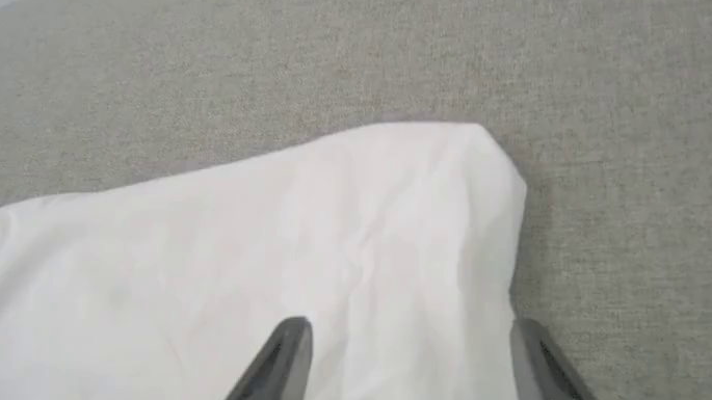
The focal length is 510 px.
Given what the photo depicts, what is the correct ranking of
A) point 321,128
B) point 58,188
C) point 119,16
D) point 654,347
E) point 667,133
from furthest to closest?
point 119,16 > point 58,188 > point 321,128 > point 667,133 > point 654,347

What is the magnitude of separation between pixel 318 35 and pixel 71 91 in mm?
160

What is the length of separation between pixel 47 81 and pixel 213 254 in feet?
0.762

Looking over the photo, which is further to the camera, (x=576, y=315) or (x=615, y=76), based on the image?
(x=615, y=76)

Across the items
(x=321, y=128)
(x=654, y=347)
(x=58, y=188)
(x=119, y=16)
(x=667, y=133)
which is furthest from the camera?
(x=119, y=16)

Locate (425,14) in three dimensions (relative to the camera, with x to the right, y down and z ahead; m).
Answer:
(0.030, -0.079, 0.230)

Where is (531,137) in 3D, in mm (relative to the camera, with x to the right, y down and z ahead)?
(60, -21, 174)

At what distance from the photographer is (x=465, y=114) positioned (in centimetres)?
19.0

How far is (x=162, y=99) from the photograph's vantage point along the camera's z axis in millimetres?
272

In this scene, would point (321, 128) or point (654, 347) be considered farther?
point (321, 128)

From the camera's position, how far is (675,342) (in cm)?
12.5

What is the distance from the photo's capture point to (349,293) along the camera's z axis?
14.8cm

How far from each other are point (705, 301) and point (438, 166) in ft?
0.274

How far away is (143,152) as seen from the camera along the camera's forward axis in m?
0.253

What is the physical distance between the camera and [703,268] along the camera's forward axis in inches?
5.16

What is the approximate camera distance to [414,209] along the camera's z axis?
0.499 ft

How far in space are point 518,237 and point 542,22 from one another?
93 mm

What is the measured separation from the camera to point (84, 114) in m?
0.295

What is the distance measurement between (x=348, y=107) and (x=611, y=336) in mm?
133

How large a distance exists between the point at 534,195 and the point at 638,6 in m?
0.087

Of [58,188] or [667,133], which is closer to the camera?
[667,133]

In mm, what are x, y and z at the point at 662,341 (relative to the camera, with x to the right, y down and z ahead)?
(82, 37, 126)

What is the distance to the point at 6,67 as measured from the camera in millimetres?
389
